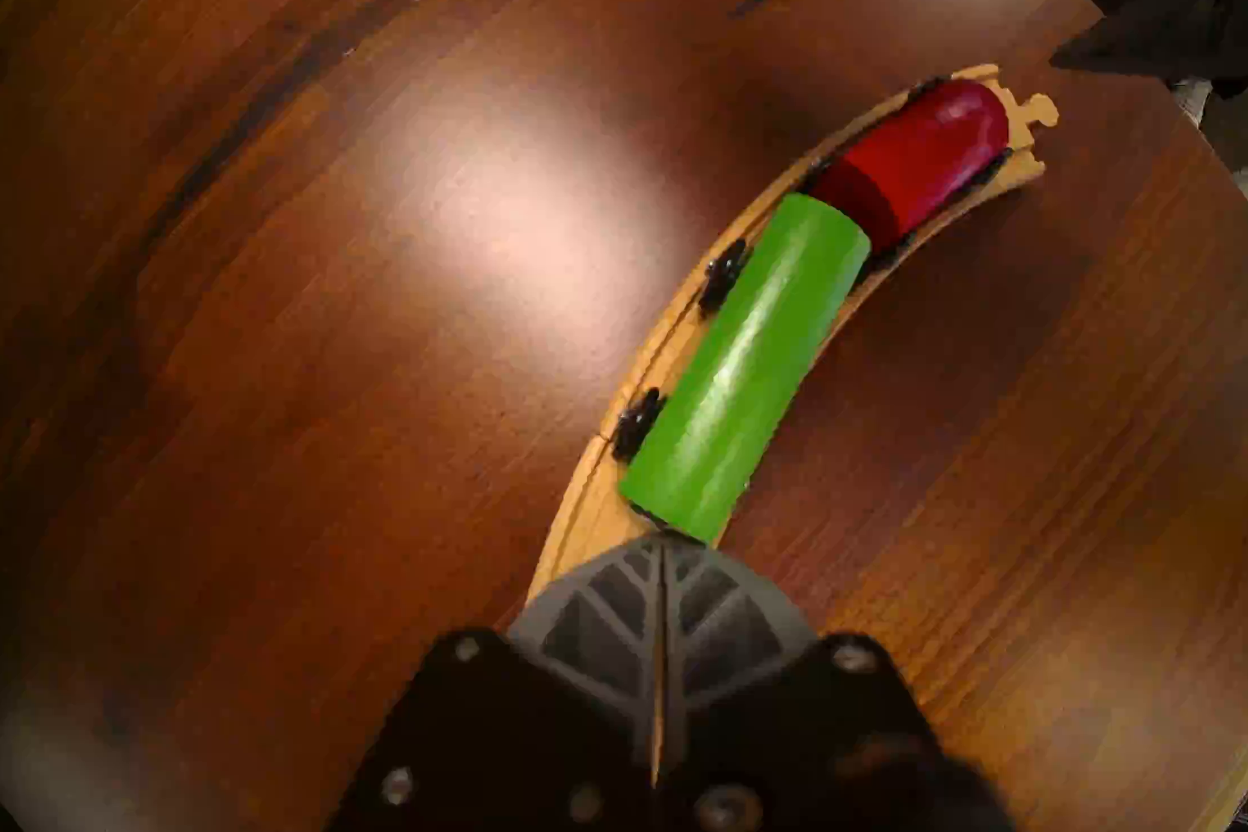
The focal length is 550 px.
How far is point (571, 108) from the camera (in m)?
0.152
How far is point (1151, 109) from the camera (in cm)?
17.9
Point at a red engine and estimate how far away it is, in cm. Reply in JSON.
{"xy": [919, 160], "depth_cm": 11.4}
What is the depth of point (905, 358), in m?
0.157
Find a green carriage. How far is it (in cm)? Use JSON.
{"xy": [748, 364], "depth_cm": 10.8}
